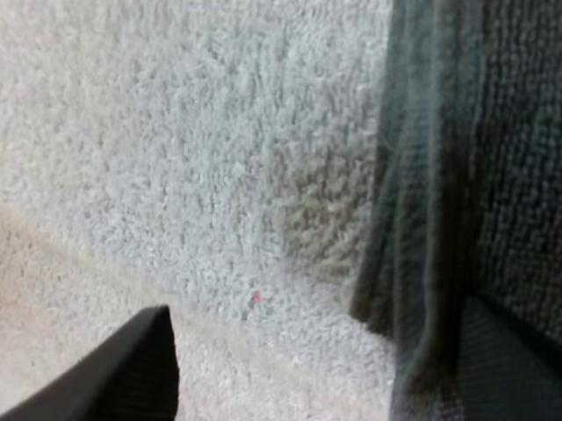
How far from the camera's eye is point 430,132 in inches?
4.41

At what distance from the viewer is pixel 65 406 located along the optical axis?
0.231ft

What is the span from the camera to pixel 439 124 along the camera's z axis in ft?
0.368

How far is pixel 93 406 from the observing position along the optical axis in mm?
72
